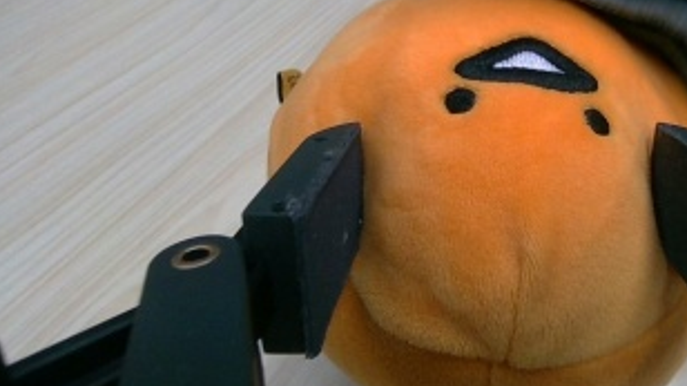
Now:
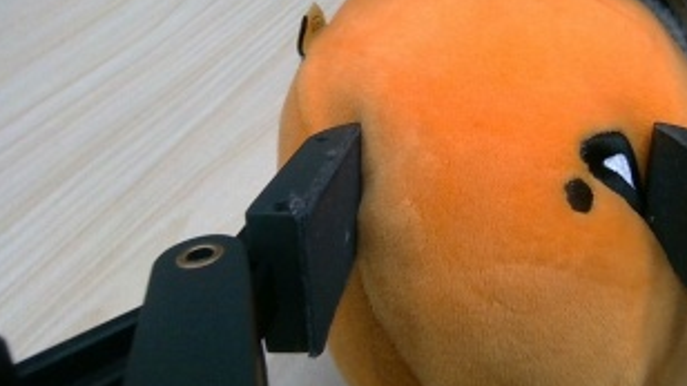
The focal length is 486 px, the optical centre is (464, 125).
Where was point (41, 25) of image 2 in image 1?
[79, 28]
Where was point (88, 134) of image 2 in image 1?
[123, 128]
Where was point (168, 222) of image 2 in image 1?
[199, 209]
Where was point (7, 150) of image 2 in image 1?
[49, 141]
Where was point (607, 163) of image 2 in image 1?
moved
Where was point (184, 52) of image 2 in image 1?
[213, 55]
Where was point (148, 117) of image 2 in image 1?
[180, 113]
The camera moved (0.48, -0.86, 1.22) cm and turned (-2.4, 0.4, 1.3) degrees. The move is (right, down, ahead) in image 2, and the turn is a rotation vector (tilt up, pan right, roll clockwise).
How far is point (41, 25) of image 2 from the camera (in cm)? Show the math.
Match in image 1: (79, 28)
Lens distortion: small
With the camera's turn undone = (79, 28) rotated by (2.4, -0.4, -1.3) degrees = (68, 15)
Disparity in x = 68 − 41 = 27 px
Pixels from centre = 68 − 464 = -396 px
Depth = (focal length × move right − pixels from centre × move ahead) / disparity = (486 × 0.48 − (-396) × 1.22) / 27 = (233.28 − (-483.12)) / 27 = 716.4 / 27 = 26.5 cm
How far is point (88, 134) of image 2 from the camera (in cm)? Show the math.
Match in image 1: (123, 128)
Lens distortion: small
With the camera's turn undone = (123, 128) rotated by (2.4, -0.4, -1.3) degrees = (118, 115)
Disparity in x = 118 − 88 = 30 px
Pixels from centre = 118 − 464 = -346 px
Depth = (focal length × move right − pixels from centre × move ahead) / disparity = (486 × 0.48 − (-346) × 1.22) / 30 = (233.28 − (-422.12)) / 30 = 655.4 / 30 = 21.8 cm
